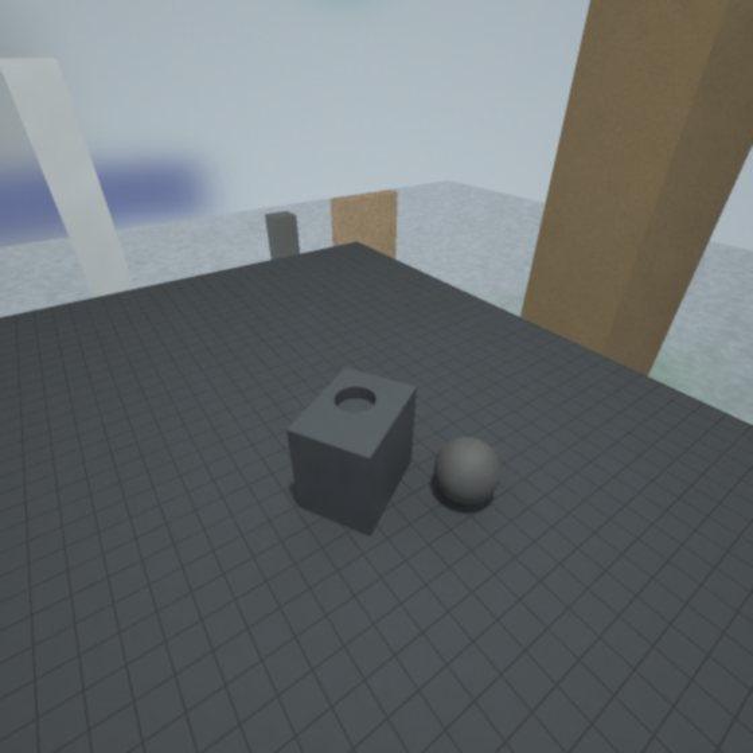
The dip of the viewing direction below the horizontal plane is 35°.
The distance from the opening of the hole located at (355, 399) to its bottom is 1 cm.
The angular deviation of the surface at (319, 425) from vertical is 90°.
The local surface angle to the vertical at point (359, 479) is 0°.
